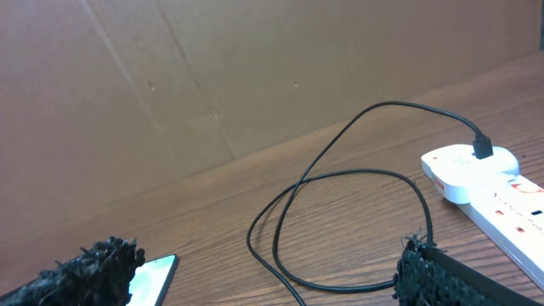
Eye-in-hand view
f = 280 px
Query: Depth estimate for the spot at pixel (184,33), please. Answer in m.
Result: 0.553 m.
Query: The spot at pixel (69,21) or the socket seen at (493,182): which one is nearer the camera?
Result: The socket seen at (493,182).
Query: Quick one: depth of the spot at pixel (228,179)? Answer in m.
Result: 0.586 m.
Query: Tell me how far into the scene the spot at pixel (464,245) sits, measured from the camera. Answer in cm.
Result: 26.3 cm.
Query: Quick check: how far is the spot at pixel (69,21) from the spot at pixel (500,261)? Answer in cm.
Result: 76.9 cm.
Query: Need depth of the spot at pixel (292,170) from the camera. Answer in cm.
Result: 51.5 cm.
